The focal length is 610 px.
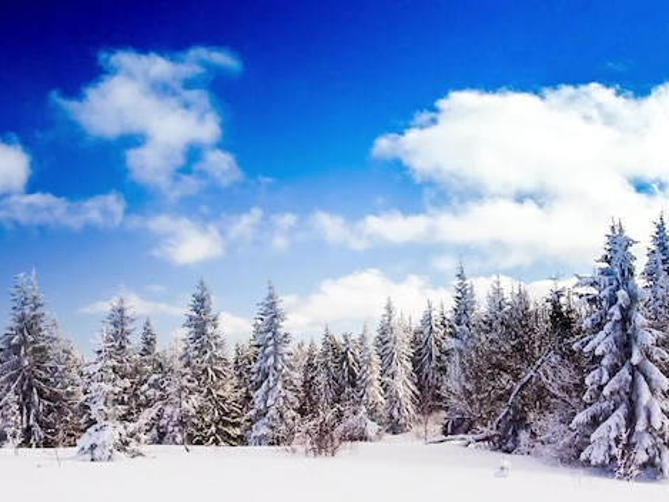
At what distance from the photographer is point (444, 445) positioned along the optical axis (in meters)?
25.7

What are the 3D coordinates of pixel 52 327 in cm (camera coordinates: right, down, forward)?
(-1859, 503, 3913)

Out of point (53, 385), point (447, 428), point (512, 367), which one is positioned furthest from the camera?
point (447, 428)

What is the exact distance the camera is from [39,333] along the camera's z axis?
36640 millimetres

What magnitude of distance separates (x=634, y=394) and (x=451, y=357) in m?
36.8

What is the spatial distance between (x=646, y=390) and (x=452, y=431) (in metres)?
31.7

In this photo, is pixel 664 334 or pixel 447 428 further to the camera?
pixel 447 428

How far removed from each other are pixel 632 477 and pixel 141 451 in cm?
1249

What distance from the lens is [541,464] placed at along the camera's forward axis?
1871cm

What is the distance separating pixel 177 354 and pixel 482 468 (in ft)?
103

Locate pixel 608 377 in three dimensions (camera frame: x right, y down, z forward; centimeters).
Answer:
(796, 368, 1804)

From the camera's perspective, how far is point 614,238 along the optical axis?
19723mm

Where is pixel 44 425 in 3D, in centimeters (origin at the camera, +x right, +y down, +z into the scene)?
(-1738, 1049, 3567)

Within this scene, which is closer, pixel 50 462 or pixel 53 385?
pixel 50 462

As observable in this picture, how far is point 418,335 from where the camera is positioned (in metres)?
78.9

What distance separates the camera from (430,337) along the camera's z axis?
68.0 m

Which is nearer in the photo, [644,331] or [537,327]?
[644,331]

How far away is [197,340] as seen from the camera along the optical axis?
136ft

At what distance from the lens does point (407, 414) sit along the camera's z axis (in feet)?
193

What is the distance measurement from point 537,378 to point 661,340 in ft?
15.7

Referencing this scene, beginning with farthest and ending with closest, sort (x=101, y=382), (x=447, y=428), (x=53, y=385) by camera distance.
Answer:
(x=447, y=428) → (x=53, y=385) → (x=101, y=382)

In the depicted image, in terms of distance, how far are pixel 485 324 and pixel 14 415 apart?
2928 centimetres

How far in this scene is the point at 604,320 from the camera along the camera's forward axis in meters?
19.6
